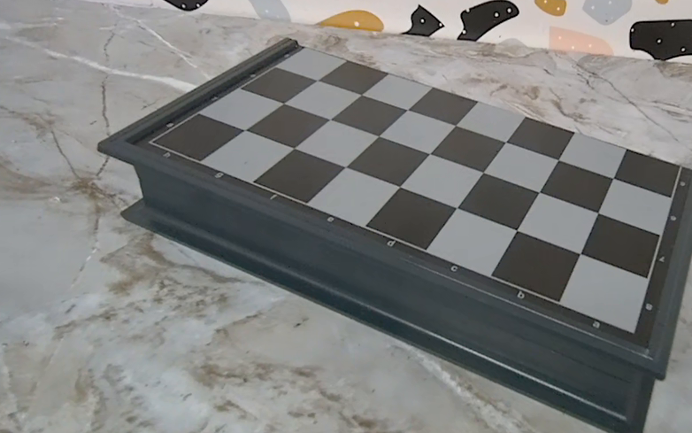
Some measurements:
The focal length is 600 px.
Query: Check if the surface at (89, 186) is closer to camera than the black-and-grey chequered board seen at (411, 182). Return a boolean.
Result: False
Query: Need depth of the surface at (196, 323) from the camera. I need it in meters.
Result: Close to 0.267 m.
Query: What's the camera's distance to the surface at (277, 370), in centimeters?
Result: It's 24.5 cm away.
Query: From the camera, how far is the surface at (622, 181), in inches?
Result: Roughly 10.0 in from the viewpoint.
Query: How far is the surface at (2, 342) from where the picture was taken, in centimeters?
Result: The camera is 26.9 cm from the surface at (2, 342).
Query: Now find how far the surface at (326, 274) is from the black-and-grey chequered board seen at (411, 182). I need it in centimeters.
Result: I get 5.1 cm.
